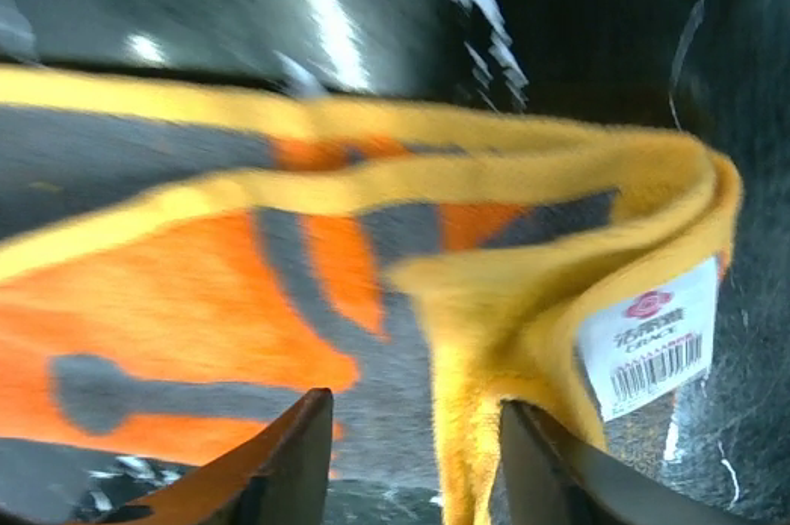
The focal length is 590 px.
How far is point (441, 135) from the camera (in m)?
0.125
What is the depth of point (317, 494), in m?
0.129
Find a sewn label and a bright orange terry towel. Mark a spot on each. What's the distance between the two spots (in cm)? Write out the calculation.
Sewn label: pixel (645, 344), depth ≈ 12.7 cm
Bright orange terry towel: pixel (154, 322), depth ≈ 17.4 cm
Gap across the image ≈ 12.7 cm
Depth gap = 17.4 - 12.7 = 4.7 cm
Distance = √(gap across the image² + depth gap²) = √(12.7² + 4.7²) = 13.5 cm
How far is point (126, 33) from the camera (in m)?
0.123
